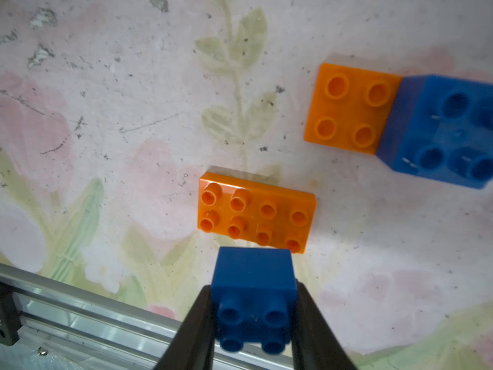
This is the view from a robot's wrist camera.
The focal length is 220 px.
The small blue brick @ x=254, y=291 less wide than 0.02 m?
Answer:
Nope.
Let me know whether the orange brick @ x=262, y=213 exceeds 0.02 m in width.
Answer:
Yep.
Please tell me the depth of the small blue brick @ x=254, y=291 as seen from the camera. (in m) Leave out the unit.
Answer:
0.080
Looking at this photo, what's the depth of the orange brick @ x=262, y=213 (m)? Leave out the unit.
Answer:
0.114
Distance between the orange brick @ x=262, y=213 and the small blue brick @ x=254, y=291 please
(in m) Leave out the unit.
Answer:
0.040
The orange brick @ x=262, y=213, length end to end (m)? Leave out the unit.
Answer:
0.061
